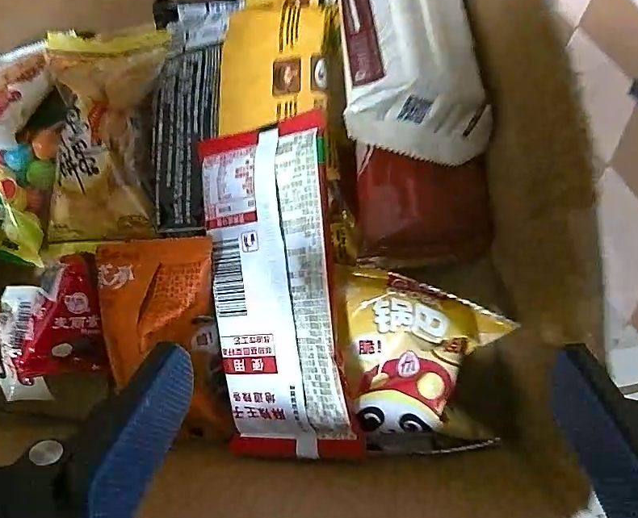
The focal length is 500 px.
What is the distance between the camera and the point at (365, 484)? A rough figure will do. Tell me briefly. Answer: The point at (365, 484) sits about 16 cm away.
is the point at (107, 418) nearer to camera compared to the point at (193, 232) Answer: Yes.
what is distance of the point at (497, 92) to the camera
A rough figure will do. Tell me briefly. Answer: Approximately 19 cm.
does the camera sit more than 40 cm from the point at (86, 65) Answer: No.
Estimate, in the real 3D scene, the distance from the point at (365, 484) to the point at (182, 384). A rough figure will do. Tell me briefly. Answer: I'd say 8 cm.
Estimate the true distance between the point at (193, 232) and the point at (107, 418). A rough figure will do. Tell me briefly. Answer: Close to 14 cm.
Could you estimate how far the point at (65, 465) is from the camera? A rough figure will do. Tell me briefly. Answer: The camera is 7 cm from the point at (65, 465).
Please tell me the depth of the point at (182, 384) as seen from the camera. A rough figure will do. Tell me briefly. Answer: I'd estimate 11 cm.
